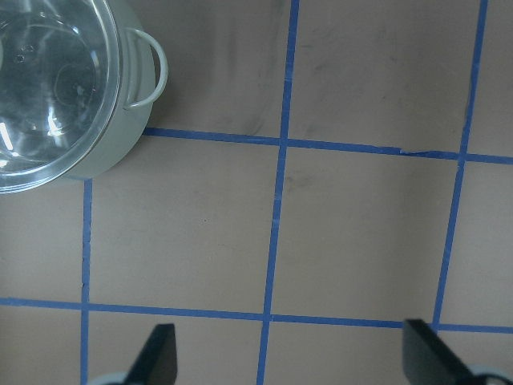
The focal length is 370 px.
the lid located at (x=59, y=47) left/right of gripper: left
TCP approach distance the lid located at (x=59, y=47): 0.265 metres
